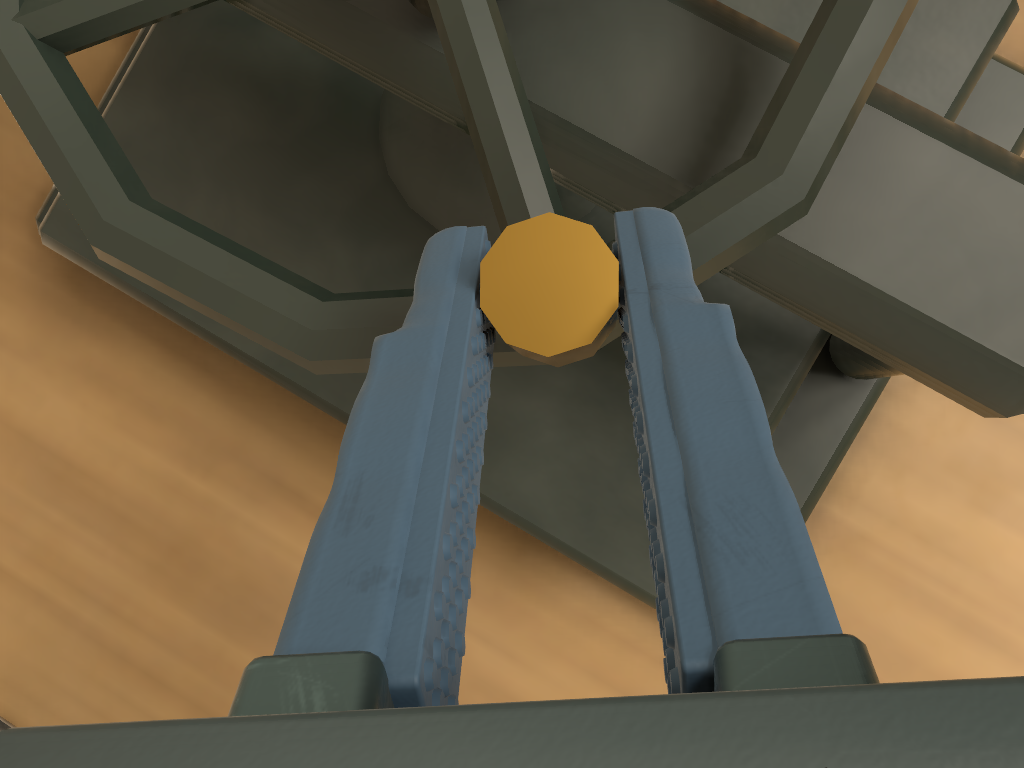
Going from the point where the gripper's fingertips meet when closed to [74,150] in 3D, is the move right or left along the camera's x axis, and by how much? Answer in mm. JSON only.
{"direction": "left", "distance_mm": 102}

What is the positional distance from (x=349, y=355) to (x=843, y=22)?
0.120 m

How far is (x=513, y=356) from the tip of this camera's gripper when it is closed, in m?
0.029

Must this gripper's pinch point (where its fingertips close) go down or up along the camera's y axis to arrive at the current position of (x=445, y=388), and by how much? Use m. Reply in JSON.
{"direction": "down", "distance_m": 0.023}

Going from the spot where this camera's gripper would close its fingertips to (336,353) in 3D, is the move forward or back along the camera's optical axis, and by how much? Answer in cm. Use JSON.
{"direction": "forward", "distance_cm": 2.4}

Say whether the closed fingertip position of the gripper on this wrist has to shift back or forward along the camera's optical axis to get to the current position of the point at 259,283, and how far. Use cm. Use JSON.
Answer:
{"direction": "forward", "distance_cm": 2.5}

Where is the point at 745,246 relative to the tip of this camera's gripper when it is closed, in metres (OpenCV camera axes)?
(0.040, -0.006, 0.020)

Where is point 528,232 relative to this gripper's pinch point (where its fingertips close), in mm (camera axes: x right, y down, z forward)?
(-5, 0, -28)

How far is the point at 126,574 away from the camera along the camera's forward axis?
0.445 metres

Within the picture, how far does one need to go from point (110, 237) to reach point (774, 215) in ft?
0.456

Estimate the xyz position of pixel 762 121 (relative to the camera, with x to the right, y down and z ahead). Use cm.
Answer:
(5.2, -5.4, 18.9)

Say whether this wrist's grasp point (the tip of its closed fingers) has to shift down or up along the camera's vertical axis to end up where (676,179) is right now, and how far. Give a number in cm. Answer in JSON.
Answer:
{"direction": "up", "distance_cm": 2.9}

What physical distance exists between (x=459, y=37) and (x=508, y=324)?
0.083 meters

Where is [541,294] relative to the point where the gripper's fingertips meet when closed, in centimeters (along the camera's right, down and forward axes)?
(-0.3, 0.9, -2.8)

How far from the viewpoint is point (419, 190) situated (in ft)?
1.162

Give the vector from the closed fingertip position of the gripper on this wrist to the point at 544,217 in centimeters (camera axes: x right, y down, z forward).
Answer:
(-0.3, -0.3, -2.8)

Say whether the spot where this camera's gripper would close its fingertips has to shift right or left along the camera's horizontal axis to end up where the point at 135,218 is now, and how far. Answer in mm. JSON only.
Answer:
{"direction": "left", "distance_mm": 88}

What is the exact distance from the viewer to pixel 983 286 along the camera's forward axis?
22.3 cm

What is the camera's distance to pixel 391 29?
0.790 feet

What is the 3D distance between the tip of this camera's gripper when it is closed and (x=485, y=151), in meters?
0.038
